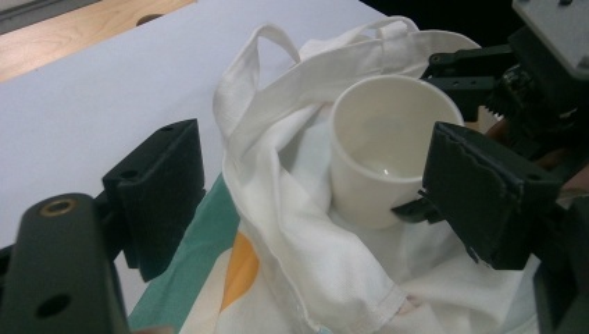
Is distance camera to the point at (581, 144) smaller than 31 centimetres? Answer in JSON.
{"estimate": true}
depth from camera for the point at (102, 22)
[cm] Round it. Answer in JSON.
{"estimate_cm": 37}
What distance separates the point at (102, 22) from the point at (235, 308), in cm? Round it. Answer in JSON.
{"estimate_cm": 39}
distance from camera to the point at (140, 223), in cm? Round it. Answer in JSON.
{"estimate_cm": 7}
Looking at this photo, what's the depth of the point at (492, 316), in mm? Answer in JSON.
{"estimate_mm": 175}
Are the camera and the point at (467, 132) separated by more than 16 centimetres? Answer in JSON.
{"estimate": false}
